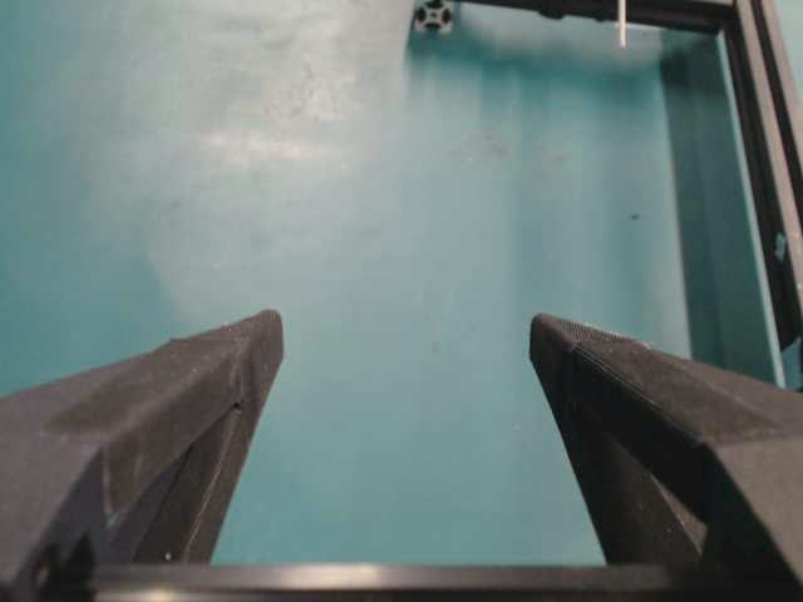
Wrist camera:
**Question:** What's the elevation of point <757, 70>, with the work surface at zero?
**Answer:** 0.031 meters.

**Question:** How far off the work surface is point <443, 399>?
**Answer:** 0.000 meters.

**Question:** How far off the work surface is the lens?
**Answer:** 0.267 meters.

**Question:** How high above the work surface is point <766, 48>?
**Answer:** 0.030 meters.

